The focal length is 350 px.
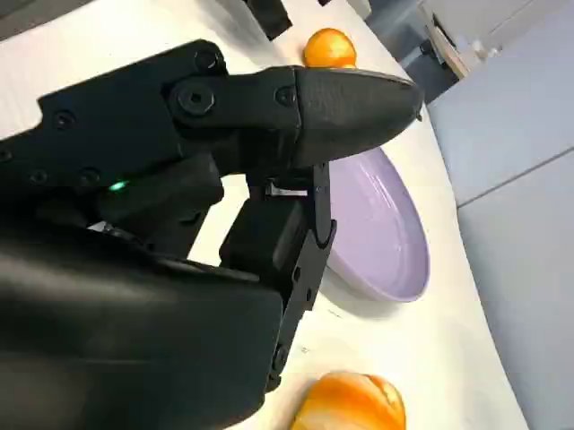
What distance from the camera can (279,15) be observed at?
32.0 cm

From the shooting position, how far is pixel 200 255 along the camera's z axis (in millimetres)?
184

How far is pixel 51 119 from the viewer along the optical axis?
0.200 feet
